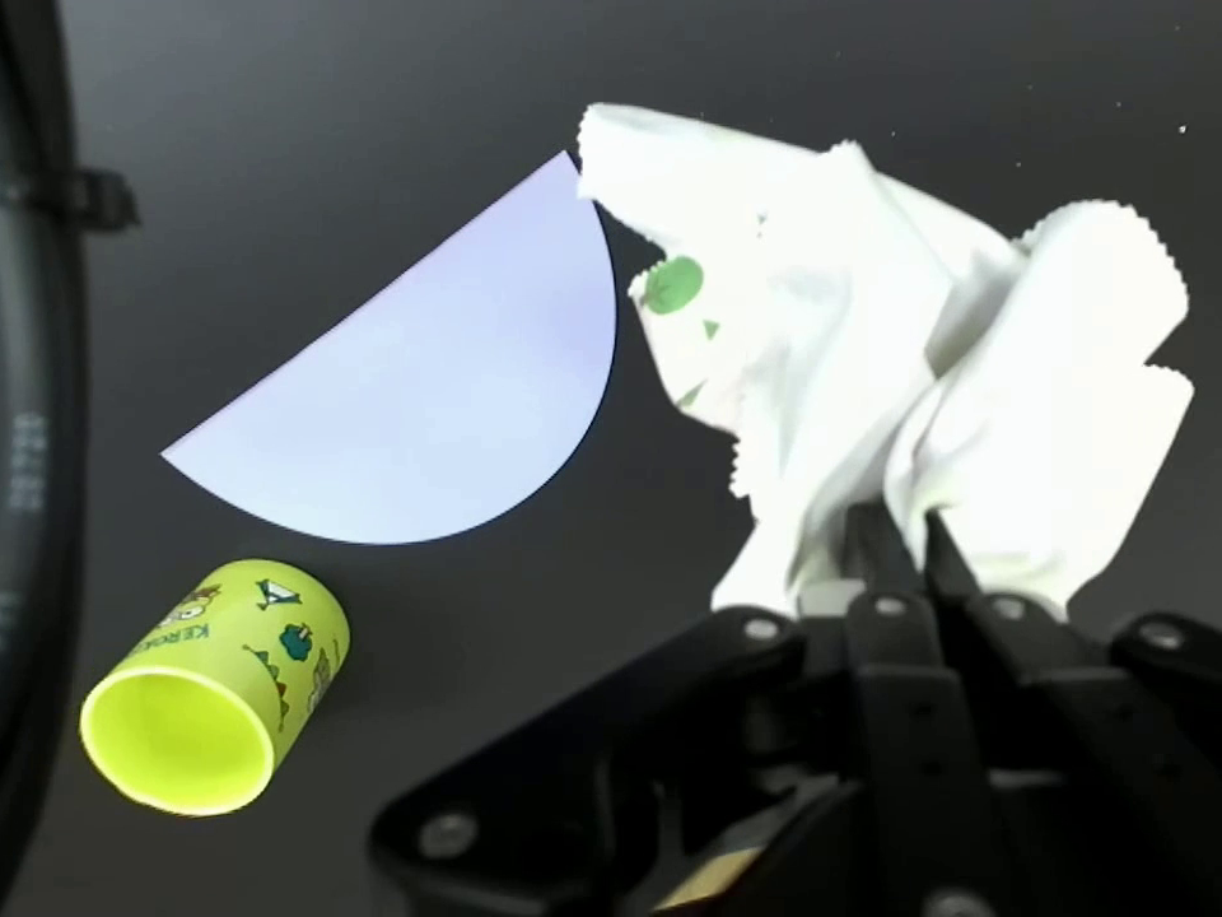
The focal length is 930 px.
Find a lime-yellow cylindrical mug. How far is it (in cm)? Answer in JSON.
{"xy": [196, 715], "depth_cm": 45.5}
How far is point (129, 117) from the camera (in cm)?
40.2
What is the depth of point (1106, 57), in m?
0.386
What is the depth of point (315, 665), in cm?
47.1
